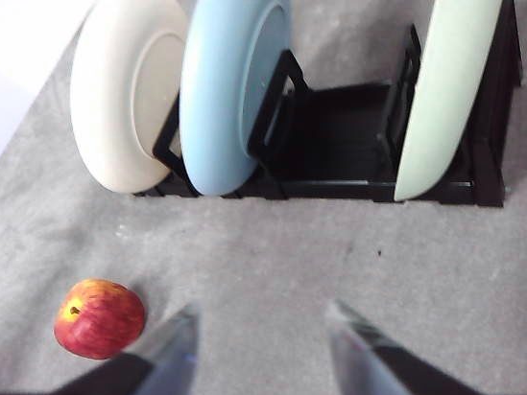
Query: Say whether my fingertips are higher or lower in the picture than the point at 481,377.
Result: Higher.
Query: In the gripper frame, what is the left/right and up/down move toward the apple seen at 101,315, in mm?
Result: Left 144 mm, then down 137 mm.
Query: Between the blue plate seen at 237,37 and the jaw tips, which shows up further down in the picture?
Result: The jaw tips.
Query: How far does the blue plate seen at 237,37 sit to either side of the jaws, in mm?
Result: Left 17 mm.
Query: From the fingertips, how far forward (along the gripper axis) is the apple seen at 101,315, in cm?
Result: 21 cm.
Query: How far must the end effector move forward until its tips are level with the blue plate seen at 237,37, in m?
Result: 0.18 m.
